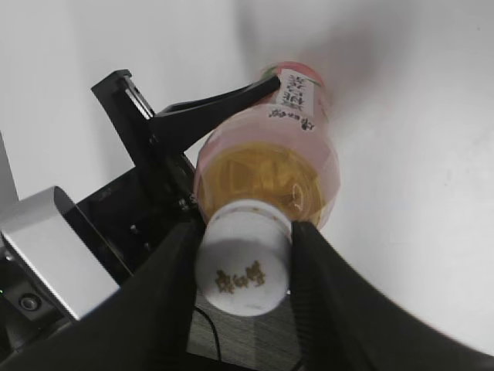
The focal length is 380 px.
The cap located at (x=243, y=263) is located 0.4 in from the end effector's fingertips.
